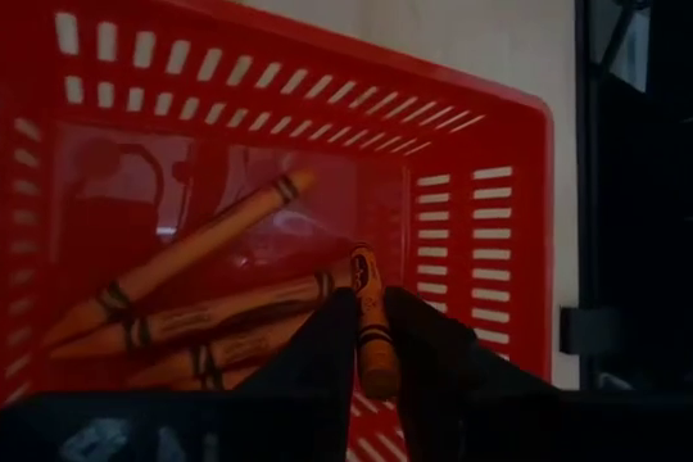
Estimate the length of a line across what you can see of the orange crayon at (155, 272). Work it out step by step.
Actual span ≈ 9.4 cm
Edge pixels: (46, 344), (309, 172)
Span in the image = √((309 - 46)² + (344 - 172)²) = 314 px
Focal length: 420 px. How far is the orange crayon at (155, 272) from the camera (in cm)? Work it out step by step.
Depth = focal length × actual span / span in the image = 420 × 9.4 / 314 = 12.6 cm
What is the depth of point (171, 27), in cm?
8.5
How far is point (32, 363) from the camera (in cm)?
10.8
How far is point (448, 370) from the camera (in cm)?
6.4
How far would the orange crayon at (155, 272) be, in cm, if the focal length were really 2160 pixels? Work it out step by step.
Depth = focal length × actual span / span in the image = 2160 × 9.4 / 314 = 64.7 cm
